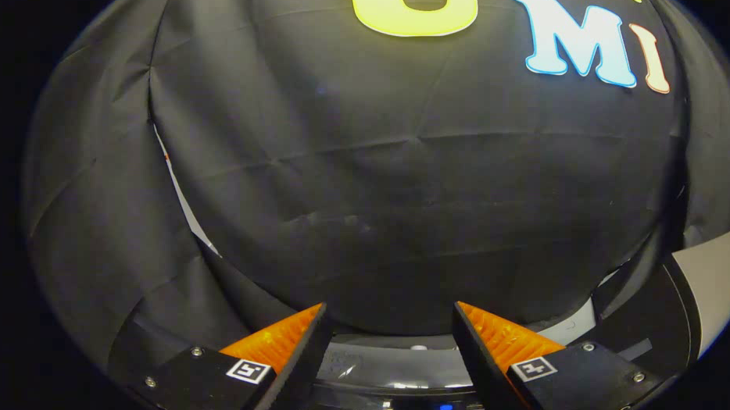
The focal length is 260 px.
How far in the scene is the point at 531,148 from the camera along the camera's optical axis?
1.690 ft

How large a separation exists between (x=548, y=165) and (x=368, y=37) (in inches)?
22.07

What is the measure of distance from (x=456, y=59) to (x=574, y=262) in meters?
0.821

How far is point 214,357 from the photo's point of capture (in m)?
0.074

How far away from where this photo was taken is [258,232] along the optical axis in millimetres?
611

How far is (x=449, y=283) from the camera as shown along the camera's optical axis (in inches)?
29.12

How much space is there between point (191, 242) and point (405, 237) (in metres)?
0.560

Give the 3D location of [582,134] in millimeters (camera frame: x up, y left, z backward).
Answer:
(212, -549, -455)

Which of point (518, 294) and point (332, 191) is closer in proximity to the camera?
point (332, 191)

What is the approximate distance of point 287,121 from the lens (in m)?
0.516

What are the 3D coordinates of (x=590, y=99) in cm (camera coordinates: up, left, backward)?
(31.3, -55.4, -39.8)

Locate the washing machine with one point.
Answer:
(390, 401)

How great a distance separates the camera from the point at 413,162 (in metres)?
0.574

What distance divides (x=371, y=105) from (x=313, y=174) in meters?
0.221

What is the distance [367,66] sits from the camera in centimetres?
47.1

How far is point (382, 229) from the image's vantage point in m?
0.658

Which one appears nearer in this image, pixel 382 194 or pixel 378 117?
pixel 378 117
